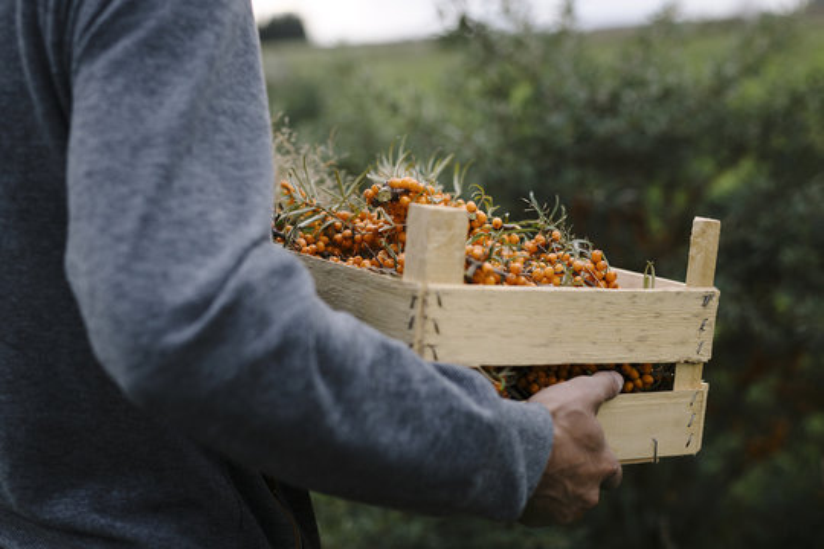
Prompt: Say the depth of the crate corner post near 699,281. (in cm) Leave out the unit.
Response: 125.8

Prompt: depth from camera for the point at 160,19
(in cm) Leave out the unit.
Response: 88.8

Prompt: Depth reading at the wooden crate near 548,324? (in cm) Leave out the unit.
Response: 114.4

